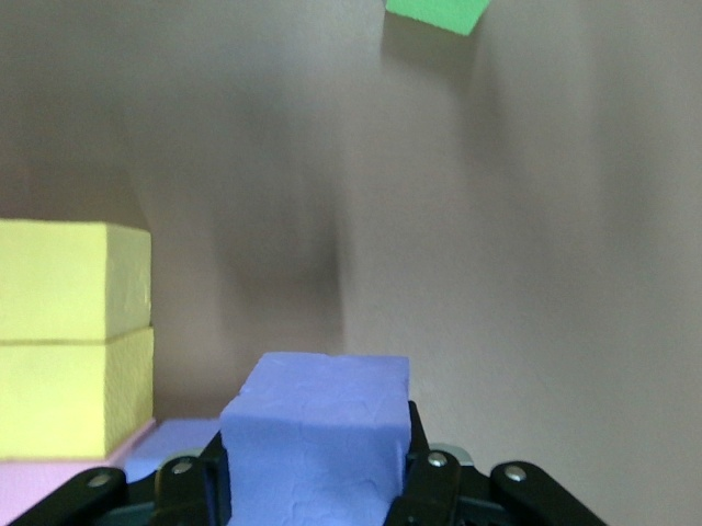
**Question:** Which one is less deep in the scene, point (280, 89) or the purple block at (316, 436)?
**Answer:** the purple block at (316, 436)

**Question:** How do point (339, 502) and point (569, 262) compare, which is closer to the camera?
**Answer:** point (339, 502)

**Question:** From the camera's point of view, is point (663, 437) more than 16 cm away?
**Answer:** yes

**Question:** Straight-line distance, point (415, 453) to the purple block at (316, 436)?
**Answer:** ~2.8 cm

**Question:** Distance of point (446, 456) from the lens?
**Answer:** ~11.5 cm

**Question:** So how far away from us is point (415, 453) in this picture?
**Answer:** ~11.9 cm

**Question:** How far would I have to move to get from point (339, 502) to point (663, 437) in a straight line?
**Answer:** ~28.9 cm

